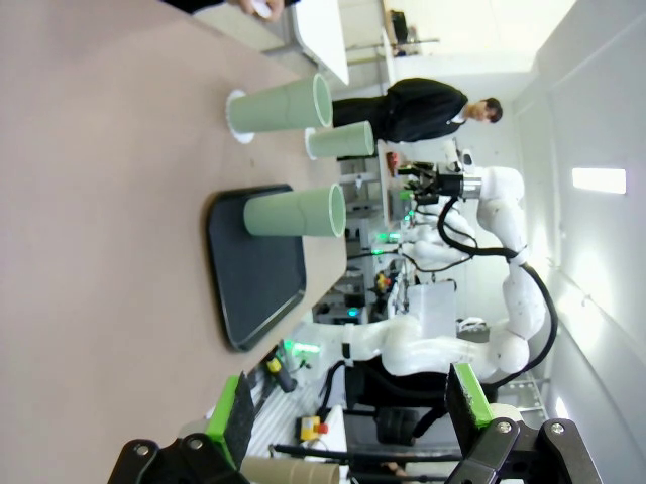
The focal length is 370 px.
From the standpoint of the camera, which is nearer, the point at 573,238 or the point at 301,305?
the point at 301,305

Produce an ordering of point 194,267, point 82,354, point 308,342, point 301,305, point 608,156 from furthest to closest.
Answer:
point 608,156 > point 308,342 > point 301,305 > point 194,267 > point 82,354

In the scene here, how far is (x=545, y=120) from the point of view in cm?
369.8

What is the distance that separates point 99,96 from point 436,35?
199.32 inches

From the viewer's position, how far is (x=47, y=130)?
0.878 ft

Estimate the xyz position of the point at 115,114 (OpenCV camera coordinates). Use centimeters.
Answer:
(-23.4, -15.2, 35.2)

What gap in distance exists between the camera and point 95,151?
329 mm

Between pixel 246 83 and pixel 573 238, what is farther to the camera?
pixel 573 238

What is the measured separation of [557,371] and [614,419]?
60.78 inches

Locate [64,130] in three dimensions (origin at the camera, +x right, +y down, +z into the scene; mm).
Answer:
(-255, -116, 286)

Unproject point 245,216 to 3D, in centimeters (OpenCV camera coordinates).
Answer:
(-13.1, -5.5, 61.9)

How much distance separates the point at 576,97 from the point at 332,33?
2967 mm

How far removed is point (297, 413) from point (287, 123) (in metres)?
0.941

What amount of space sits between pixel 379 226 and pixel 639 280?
2.199m

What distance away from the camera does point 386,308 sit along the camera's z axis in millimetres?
2546

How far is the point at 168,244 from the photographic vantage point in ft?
1.455

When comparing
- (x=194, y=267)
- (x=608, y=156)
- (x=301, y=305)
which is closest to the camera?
(x=194, y=267)

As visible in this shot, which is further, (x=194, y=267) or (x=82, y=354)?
(x=194, y=267)

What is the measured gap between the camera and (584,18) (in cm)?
219.3

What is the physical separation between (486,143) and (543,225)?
1455 mm

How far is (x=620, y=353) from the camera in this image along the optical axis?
2334mm

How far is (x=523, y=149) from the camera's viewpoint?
4.688 meters

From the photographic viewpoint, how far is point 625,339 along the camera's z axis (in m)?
2.263
